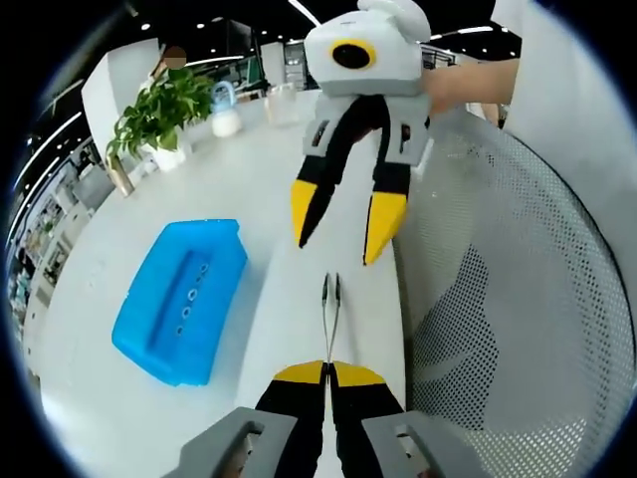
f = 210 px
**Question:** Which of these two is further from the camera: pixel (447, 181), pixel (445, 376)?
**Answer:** pixel (447, 181)

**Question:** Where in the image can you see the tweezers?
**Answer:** (337, 296)

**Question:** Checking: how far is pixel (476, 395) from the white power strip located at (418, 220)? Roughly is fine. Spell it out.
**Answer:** not visible

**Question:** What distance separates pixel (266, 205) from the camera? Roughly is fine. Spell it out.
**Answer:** thirty centimetres

